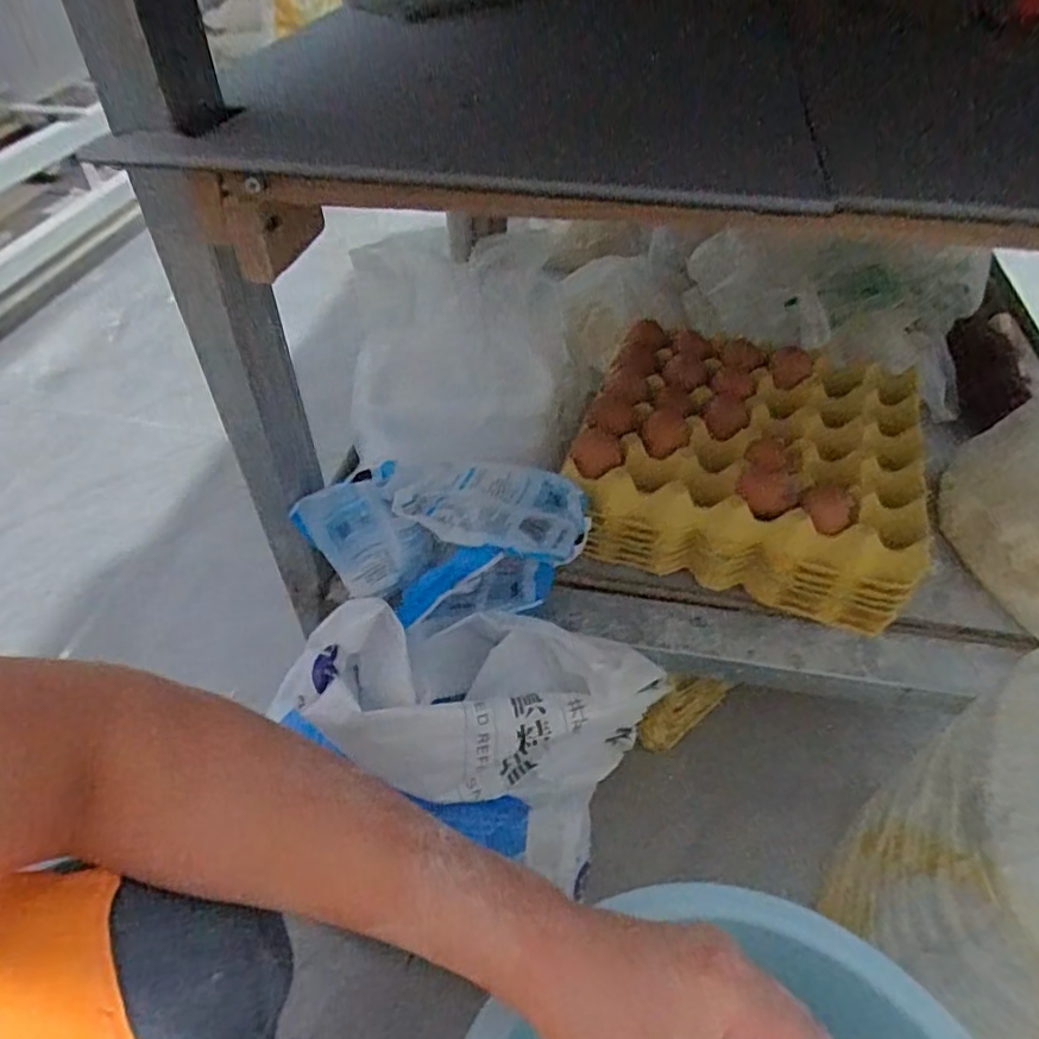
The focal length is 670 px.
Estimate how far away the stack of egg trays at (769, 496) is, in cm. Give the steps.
Edges: (563, 463), (931, 544)
Actual size ≈ 36.4 cm
Size in pixels = √((931 - 563)² + (544 - 463)²) = 377 px
Distance from the camera = focal length · actual size / size in pixels = 670 · 36.4 / 377 = 64.7 cm
